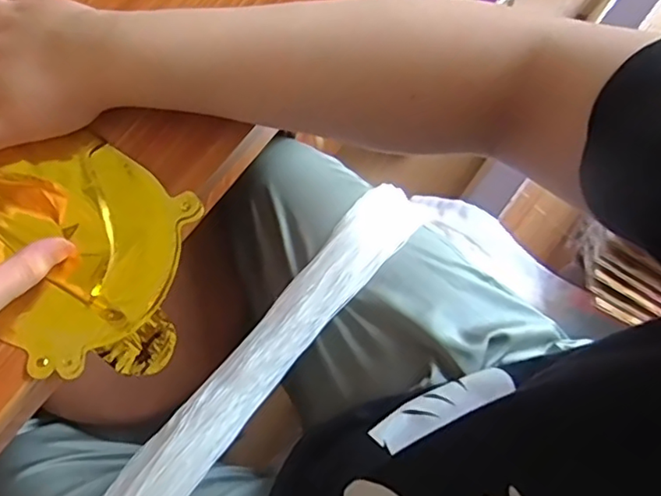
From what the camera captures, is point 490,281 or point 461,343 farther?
point 490,281

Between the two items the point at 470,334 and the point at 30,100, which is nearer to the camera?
the point at 30,100

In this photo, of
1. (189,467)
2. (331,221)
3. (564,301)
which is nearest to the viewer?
(189,467)

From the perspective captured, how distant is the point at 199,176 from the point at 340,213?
24.0 cm

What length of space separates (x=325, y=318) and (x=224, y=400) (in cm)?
11.2

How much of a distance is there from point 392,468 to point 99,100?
29.3 centimetres

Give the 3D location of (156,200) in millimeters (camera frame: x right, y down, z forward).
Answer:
(-103, -28, 345)

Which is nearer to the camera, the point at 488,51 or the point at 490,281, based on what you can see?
the point at 488,51

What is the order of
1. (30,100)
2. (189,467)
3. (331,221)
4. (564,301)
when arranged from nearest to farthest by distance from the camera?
(30,100), (189,467), (331,221), (564,301)

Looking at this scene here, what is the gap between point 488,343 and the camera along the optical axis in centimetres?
53.7

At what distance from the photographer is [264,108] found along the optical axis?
1.143ft

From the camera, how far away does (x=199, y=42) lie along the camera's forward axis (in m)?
0.321

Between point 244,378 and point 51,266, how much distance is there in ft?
0.789

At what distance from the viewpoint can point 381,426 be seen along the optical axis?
48.0cm

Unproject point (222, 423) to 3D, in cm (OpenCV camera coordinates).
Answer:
(-9.3, 14.7, 51.5)

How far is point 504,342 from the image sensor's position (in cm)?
54.3

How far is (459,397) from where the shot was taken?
47.8cm

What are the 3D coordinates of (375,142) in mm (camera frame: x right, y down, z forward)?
(26, -66, 379)

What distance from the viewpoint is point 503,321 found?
0.574 m

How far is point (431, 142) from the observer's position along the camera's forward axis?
1.246 feet

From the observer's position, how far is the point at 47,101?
0.321 metres

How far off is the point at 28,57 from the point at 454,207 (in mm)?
525

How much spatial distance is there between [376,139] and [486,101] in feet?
0.212
